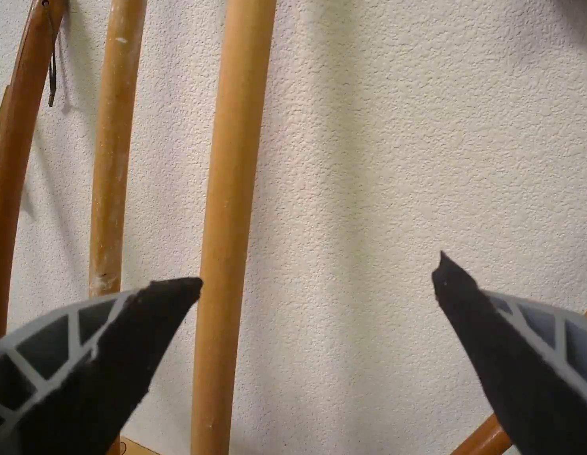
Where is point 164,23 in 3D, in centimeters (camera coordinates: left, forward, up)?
(11.5, 31.4, 17.6)

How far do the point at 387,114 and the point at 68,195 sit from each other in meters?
0.38

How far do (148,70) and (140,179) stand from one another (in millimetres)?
112

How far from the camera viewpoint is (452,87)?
0.836 ft

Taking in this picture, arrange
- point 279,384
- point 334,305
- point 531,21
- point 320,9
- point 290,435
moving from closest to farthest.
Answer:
1. point 531,21
2. point 320,9
3. point 334,305
4. point 279,384
5. point 290,435

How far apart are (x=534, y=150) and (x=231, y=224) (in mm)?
218

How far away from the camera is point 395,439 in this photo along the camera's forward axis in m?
0.42

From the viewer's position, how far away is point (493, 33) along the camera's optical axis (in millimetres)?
230

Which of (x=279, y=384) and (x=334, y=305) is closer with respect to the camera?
(x=334, y=305)

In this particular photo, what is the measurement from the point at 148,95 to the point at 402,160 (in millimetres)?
241

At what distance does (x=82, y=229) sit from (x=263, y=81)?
0.34m

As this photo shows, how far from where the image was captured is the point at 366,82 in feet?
0.90

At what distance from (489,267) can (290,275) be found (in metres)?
0.18

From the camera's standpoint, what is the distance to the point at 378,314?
356 mm

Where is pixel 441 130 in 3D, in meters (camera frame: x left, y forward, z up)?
(-0.109, 0.270, 0.070)

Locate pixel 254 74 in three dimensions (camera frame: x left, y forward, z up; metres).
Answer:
(0.025, 0.229, 0.094)

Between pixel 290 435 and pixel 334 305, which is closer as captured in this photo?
pixel 334 305

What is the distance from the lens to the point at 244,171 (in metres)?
0.24

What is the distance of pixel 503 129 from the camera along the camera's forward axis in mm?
254

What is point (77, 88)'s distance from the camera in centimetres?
37.9

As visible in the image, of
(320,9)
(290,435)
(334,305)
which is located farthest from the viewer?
(290,435)

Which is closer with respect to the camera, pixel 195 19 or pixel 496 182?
pixel 496 182

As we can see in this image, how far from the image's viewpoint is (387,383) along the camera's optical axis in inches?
15.26
